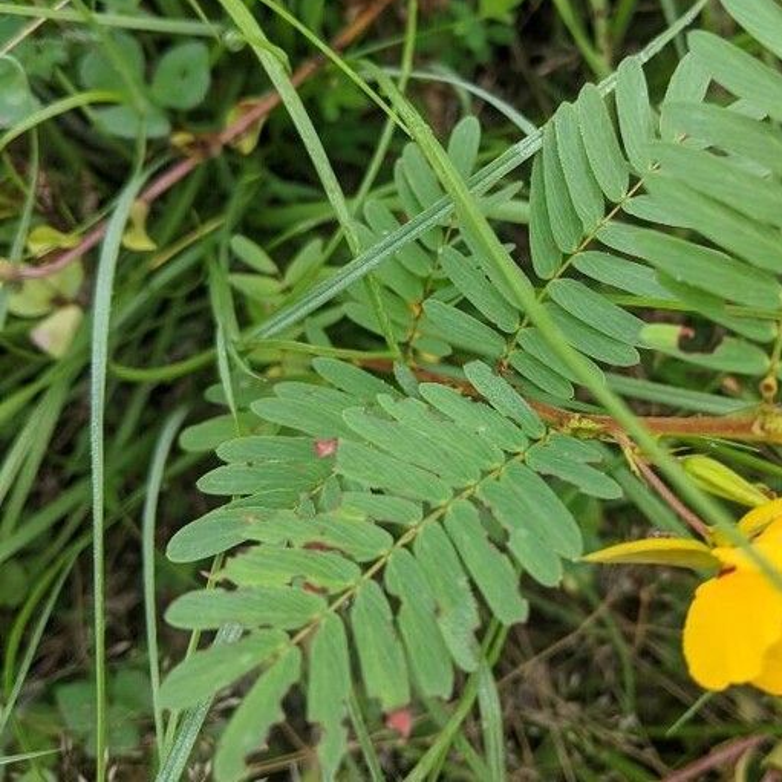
In this image, which is closer: the yellow flower or the thin green stalk located at <98, 444>? Answer in a sentence. The yellow flower and the thin green stalk located at <98, 444> differ in depth, and the closer of them is the yellow flower.
Give the 3D distance separating the green leaflet located at <329, 689> and the thin green stalk located at <98, 444>. A rough figure will do. Answer in a sentence. The actual distance between the green leaflet located at <329, 689> and the thin green stalk located at <98, 444> is close to 0.06 metres.
